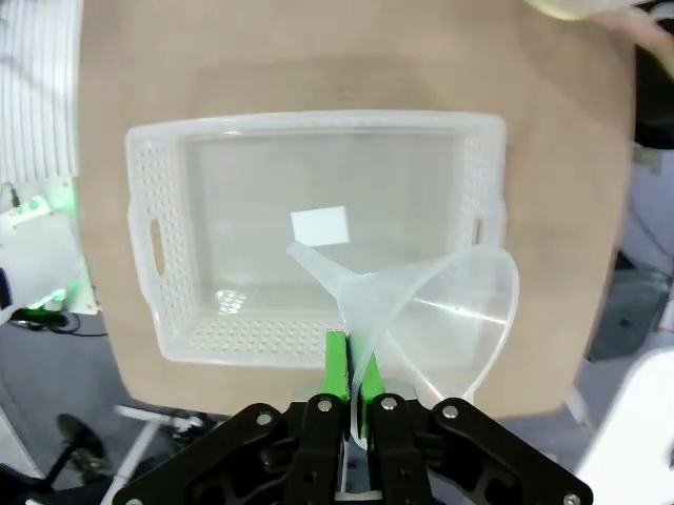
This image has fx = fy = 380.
In camera coordinates, point [35, 441] has a depth of 193.7 cm.
Point [620, 196] is at a depth of 32.7 cm.
The distance from point [620, 196] to point [634, 307] is 80.8 cm.
